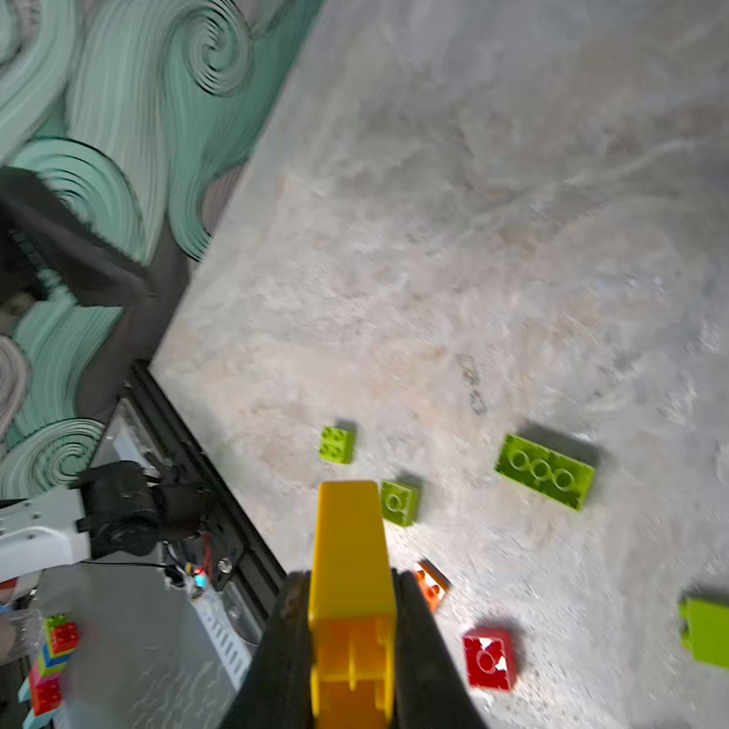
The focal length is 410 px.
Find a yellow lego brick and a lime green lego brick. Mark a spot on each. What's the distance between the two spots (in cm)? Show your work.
Yellow lego brick: at (352, 583), depth: about 7.6 cm
Lime green lego brick: at (530, 464), depth: about 31.8 cm
Offset across the image: about 14.7 cm
Depth offset = 31.8 - 7.6 = 24.2 cm
Distance = sqrt(offset across the image^2 + depth offset^2) = sqrt(14.7^2 + 24.2^2) = 28.3 cm
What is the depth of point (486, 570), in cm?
33.5
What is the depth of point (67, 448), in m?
0.73
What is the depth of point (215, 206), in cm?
69.3
